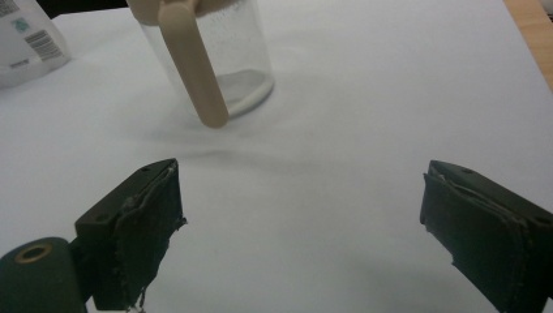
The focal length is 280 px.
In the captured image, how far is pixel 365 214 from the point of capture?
0.139m

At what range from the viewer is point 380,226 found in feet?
0.439

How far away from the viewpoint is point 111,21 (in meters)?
0.447

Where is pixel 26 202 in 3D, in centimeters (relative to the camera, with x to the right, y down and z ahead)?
(-17.0, 3.2, 19.2)

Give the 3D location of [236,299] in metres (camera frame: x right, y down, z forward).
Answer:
(-0.017, 0.063, 0.124)

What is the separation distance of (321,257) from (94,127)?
222mm

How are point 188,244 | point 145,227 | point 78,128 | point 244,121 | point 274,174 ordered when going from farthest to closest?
point 78,128
point 244,121
point 274,174
point 188,244
point 145,227

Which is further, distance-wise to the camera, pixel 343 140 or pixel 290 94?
pixel 290 94

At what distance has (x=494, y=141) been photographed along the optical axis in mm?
153

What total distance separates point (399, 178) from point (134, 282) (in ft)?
0.427

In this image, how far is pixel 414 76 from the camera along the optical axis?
0.206m

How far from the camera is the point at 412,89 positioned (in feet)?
0.643

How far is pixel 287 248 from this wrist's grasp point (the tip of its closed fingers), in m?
0.044

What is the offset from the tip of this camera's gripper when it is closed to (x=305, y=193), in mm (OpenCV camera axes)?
(7, 14, 42)

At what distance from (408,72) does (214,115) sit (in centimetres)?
14.7

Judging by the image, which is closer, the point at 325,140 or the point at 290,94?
the point at 325,140

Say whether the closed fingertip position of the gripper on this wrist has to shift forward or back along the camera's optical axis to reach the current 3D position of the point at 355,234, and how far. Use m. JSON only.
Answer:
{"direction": "forward", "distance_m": 0.021}

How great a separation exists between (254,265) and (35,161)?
0.687ft

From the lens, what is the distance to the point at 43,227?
17.3cm

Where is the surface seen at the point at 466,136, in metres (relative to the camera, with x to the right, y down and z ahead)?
(0.108, -0.011, 0.160)

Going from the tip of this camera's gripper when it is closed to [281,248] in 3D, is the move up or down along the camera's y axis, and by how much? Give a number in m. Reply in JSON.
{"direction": "down", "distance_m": 0.038}

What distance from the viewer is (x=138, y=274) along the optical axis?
0.223 feet

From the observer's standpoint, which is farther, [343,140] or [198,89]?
[343,140]

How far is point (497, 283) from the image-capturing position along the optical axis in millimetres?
66

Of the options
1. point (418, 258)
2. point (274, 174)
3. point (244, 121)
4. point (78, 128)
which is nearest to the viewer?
point (418, 258)

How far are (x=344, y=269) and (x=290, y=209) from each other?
4.1 centimetres

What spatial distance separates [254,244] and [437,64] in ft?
0.612
